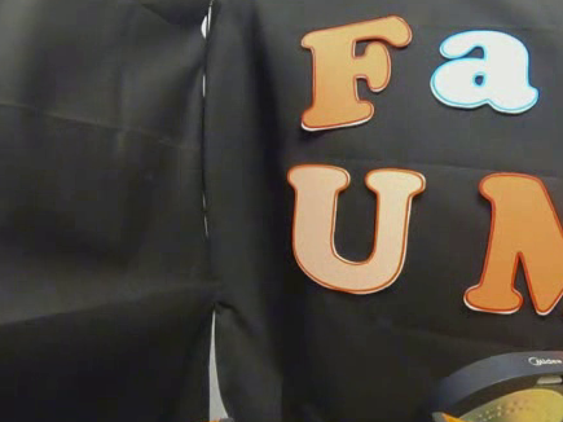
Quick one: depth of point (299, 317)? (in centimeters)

about 99.7 centimeters

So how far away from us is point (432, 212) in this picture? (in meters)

about 0.804 meters

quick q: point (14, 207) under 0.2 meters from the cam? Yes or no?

no

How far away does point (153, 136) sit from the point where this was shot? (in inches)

about 35.8 inches

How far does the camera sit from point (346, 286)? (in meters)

about 0.905 meters

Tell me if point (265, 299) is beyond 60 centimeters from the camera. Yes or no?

yes

